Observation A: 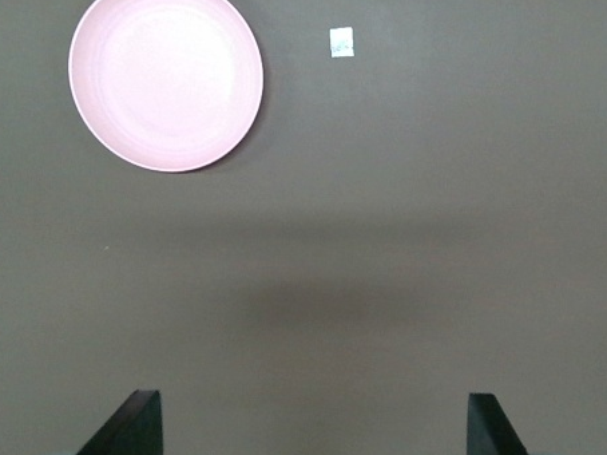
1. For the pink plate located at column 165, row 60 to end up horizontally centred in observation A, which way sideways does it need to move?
right
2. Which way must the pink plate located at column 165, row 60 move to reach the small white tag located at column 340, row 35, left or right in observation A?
right
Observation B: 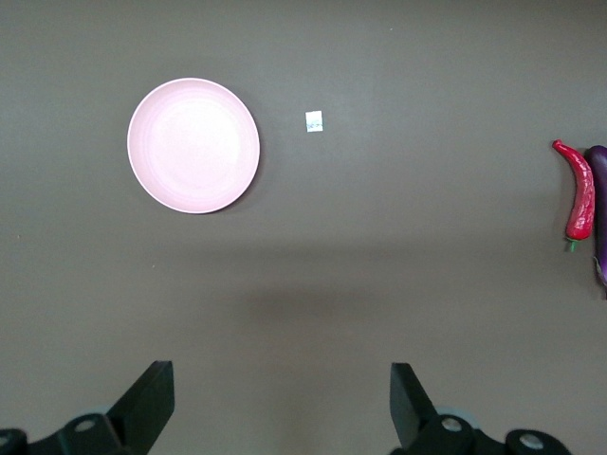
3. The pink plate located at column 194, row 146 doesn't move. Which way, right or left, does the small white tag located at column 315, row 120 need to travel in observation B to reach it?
left
